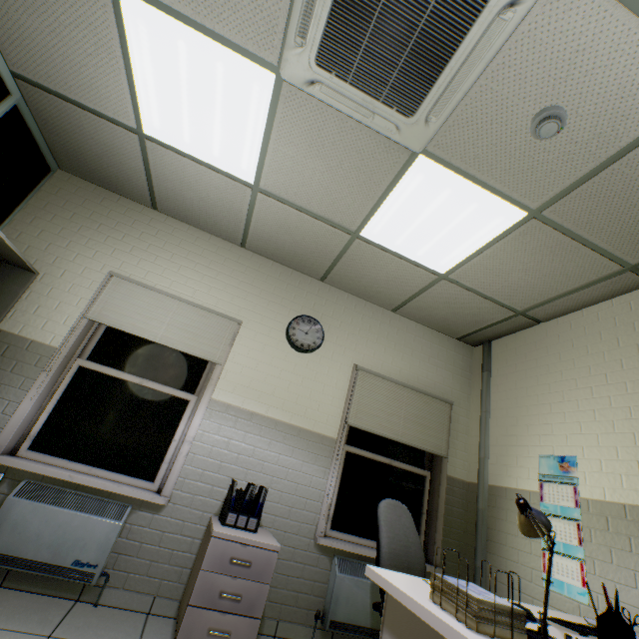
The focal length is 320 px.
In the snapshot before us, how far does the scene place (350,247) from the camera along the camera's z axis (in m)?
3.21

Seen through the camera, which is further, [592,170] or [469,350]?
[469,350]

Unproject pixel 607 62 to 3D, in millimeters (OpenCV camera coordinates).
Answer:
(1394, -1244, 1546)

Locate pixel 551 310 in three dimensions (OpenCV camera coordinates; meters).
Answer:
(2.37, -0.10, 3.26)

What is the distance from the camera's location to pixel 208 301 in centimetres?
338

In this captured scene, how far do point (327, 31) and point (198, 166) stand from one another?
1589 millimetres

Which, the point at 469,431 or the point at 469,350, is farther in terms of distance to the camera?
the point at 469,350

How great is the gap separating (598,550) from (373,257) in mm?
2899

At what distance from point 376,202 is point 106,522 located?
3.26 m

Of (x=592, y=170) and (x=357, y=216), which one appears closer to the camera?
(x=592, y=170)

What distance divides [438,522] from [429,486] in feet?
1.13

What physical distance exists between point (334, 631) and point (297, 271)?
11.2 ft

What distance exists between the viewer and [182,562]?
2566 mm

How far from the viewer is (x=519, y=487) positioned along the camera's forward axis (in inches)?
120

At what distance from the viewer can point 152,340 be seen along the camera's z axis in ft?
9.85

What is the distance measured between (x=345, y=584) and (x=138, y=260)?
3.62 metres

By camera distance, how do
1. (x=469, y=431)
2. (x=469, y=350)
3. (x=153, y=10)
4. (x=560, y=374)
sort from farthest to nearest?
(x=469, y=350)
(x=469, y=431)
(x=560, y=374)
(x=153, y=10)

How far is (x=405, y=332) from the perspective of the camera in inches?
161

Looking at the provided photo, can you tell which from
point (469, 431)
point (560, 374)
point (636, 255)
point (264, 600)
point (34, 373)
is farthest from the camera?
point (469, 431)

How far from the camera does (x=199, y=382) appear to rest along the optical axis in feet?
10.6

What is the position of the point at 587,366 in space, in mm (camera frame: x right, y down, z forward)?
(2414, 427, 2877)

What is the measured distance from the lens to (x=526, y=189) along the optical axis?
221 centimetres

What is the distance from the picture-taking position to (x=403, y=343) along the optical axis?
13.2 feet
